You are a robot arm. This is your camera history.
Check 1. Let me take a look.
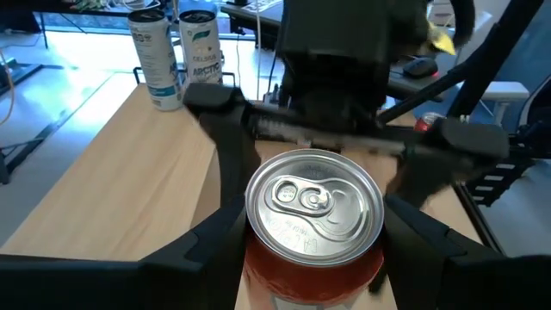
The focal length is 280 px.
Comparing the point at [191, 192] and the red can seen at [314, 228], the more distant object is the point at [191, 192].
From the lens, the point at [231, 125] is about 6.4 inches away.
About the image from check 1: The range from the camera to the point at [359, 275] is 3.8 inches.
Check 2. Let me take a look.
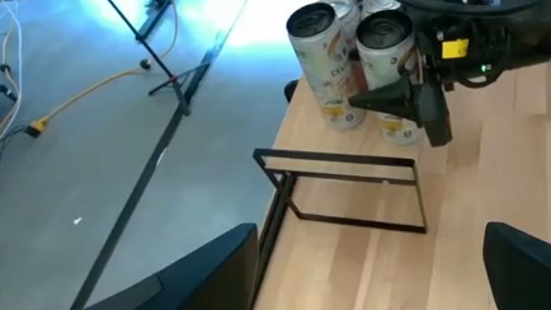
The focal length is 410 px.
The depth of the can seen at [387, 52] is 15.7 inches.
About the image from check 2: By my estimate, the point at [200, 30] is 108.5 inches from the camera.
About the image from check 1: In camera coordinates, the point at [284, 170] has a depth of 4.6 inches.
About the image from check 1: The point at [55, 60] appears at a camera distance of 105.9 inches.
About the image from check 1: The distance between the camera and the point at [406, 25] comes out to 4.8 inches.
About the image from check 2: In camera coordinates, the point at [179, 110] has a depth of 92.3 inches.
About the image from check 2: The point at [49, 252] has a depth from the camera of 81.5 inches.
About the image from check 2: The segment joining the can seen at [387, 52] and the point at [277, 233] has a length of 14.0 inches.
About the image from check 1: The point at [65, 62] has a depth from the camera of 104.7 inches.
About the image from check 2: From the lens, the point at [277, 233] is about 25.7 inches away.
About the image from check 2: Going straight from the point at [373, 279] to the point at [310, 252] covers 4.2 inches.
